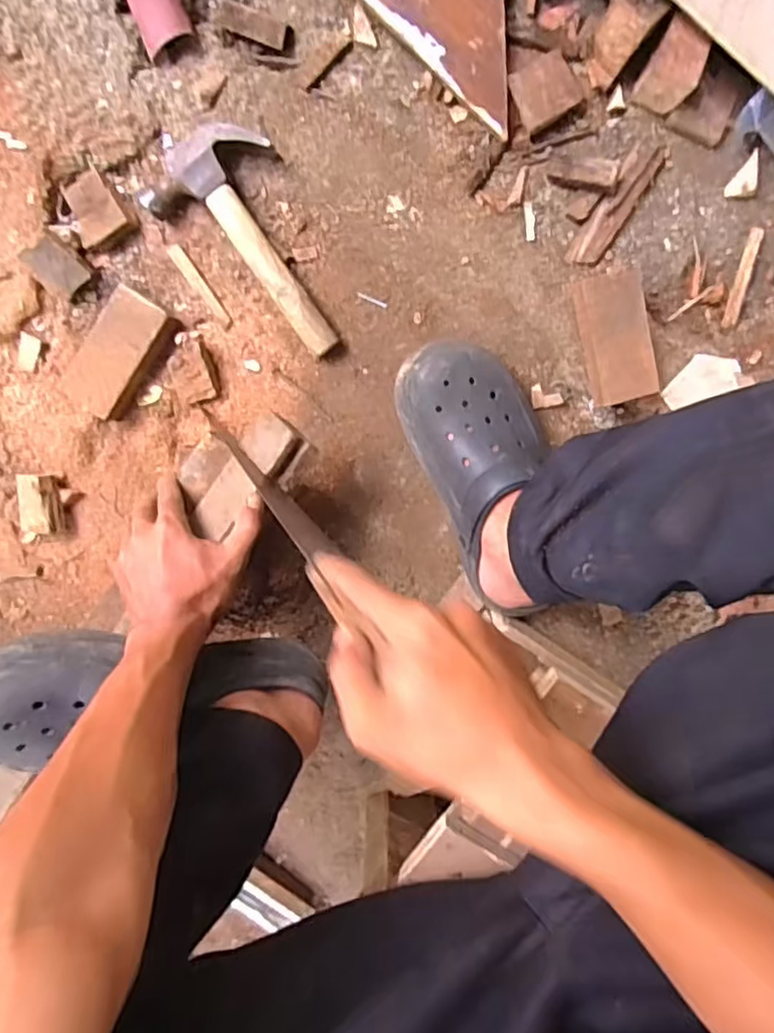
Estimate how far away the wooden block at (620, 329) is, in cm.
62.6
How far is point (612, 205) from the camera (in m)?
0.60
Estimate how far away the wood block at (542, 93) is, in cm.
58.8
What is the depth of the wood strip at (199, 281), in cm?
62.3
